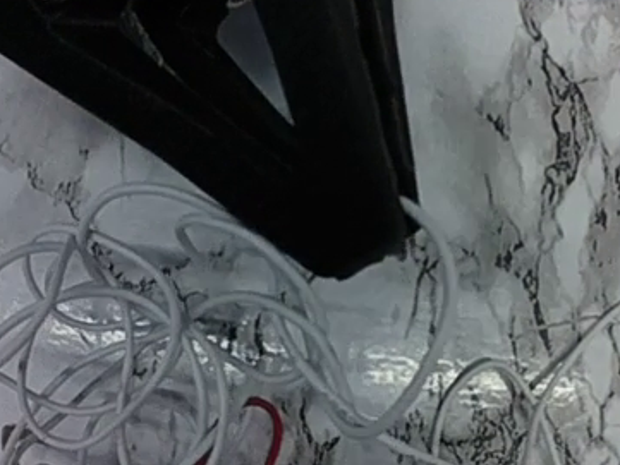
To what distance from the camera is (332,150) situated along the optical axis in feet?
0.255

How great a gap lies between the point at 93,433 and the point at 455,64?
0.131 meters

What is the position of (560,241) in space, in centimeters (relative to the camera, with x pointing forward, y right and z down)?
(13.8, 6.2, 0.2)

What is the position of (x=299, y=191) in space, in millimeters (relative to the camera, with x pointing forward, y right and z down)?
(82, -1, -6)

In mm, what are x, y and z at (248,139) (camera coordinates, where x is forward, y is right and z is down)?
(86, -9, -13)

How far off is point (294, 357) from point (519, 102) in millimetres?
86

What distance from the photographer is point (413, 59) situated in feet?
0.484

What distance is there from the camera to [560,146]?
0.467 ft

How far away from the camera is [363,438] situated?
5.19 inches

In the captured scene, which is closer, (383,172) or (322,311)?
(383,172)

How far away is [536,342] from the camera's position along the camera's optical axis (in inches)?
5.28

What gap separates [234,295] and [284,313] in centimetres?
1.2

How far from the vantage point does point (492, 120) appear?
14.4cm

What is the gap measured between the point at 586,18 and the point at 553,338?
0.300 feet

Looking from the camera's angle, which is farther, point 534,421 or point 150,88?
point 534,421

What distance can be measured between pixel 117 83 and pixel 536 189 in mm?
103

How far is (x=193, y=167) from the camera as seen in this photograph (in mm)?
87

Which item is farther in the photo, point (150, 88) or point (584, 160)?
point (584, 160)

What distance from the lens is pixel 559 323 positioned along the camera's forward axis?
0.442 ft

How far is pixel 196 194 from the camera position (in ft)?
0.471

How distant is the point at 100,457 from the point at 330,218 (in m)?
0.094
